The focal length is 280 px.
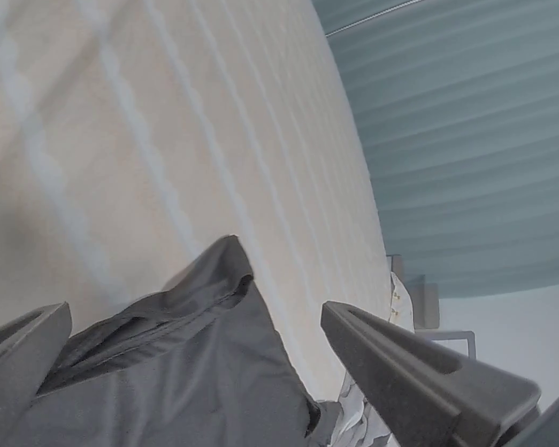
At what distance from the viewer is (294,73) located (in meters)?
0.498

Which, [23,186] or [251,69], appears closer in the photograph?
[23,186]

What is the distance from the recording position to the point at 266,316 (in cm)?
30.6

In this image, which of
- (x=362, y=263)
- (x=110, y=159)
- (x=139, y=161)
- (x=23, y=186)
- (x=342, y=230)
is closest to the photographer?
(x=23, y=186)

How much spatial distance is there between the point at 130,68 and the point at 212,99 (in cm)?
10.0

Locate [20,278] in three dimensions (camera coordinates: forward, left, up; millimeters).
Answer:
(101, 126, -35)

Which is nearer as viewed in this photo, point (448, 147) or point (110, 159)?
point (110, 159)

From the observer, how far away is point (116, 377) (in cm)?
14.1

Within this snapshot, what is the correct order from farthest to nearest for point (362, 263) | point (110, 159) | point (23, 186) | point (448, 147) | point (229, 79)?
point (448, 147) → point (362, 263) → point (229, 79) → point (110, 159) → point (23, 186)

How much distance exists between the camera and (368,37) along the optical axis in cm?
114.0

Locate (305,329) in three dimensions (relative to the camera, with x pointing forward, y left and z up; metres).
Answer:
(0.419, -0.042, -0.157)

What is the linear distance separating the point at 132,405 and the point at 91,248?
0.106m

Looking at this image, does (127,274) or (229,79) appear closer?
(127,274)

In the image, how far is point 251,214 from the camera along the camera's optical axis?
0.302m

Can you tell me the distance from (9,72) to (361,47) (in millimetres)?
1429

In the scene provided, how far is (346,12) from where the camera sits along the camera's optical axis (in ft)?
3.577

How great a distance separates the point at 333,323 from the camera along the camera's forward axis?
0.320 ft

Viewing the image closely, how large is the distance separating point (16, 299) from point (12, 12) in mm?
169

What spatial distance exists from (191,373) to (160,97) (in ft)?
0.723

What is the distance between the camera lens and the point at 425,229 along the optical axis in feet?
5.242

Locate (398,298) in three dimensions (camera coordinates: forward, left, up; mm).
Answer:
(1374, -585, -366)

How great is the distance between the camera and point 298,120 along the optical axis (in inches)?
18.63

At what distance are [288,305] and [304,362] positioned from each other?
0.113 m
